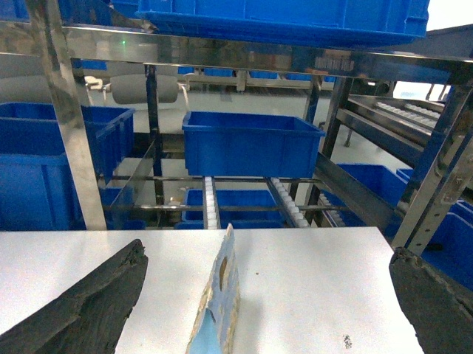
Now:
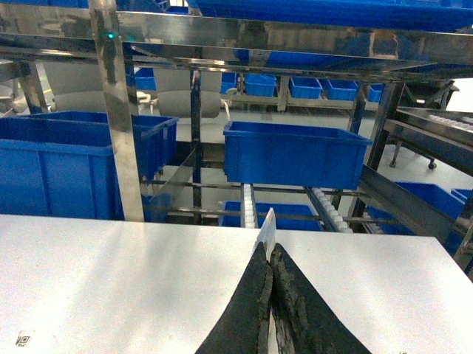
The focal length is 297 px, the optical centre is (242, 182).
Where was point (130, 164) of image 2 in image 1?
[88, 177]
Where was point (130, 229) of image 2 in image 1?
[93, 239]
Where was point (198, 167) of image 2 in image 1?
[158, 159]
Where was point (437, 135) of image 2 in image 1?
[382, 127]
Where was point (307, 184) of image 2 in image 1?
[266, 175]
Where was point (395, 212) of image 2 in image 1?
[346, 199]
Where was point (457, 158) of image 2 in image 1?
[398, 149]
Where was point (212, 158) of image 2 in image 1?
[172, 149]
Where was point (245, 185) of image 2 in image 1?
[206, 178]
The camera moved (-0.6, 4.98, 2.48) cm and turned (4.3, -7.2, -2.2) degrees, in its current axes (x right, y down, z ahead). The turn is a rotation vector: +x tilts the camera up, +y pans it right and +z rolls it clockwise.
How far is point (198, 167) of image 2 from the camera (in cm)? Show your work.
In image 1: (158, 159)
Lens distortion: small
Corrected for the turn = (158, 159) rotated by (-4.3, 7.2, 2.2) degrees = (198, 179)
Disparity in y = 179 - 167 = 12 px
Pixels from centre = 179 - 182 = -3 px
Depth = (focal length * move down - pixels from centre * move ahead) / disparity = (297 * 4.98 - (-3) * 2.48) / 12 = (1479.06 - (-7.44)) / 12 = 1486.5 / 12 = 123.9 cm
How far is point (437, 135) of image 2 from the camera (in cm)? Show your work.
In image 1: (382, 127)
Lens distortion: small
Corrected for the turn = (382, 127) rotated by (-4.3, 7.2, 2.2) degrees = (431, 153)
Disparity in y = 153 - 135 = 18 px
Pixels from centre = 153 - 182 = -29 px
Depth = (focal length * move down - pixels from centre * move ahead) / disparity = (297 * 4.98 - (-29) * 2.48) / 18 = (1479.06 - (-71.92)) / 18 = 1550.98 / 18 = 86.2 cm
